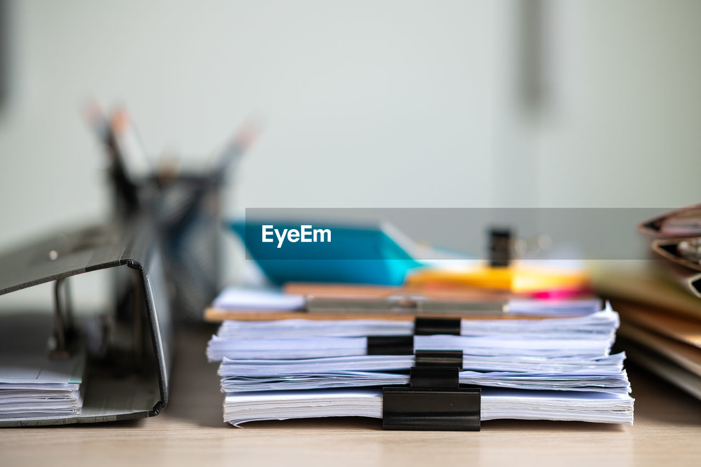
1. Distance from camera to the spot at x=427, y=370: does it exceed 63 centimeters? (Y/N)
N
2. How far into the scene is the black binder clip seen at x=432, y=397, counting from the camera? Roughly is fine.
44 centimeters
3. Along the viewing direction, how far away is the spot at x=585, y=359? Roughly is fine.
45 centimeters
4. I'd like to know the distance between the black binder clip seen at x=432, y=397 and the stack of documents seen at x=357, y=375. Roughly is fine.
4 centimeters
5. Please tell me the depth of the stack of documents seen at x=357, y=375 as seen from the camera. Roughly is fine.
45 centimeters
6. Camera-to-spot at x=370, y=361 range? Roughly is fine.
45 centimeters
